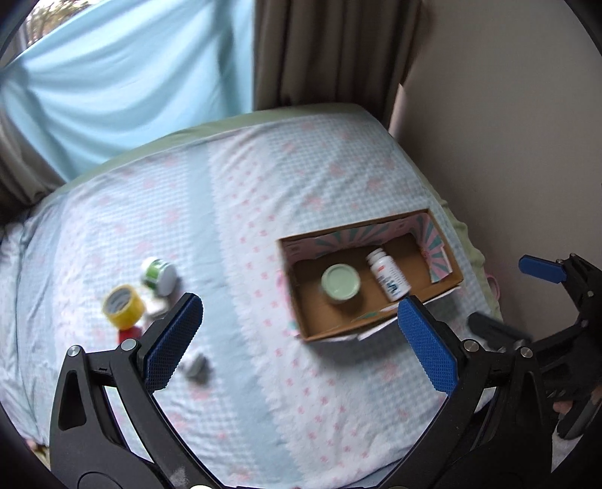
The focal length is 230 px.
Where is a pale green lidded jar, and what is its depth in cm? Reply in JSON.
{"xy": [341, 283], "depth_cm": 40.7}
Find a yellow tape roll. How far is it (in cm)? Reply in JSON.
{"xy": [123, 306], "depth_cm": 35.2}
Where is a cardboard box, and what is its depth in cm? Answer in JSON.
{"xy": [450, 283], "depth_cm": 36.1}
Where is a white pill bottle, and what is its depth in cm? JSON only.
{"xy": [388, 275], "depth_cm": 41.3}
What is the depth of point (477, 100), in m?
0.45
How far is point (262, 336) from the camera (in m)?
0.40
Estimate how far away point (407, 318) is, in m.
0.10
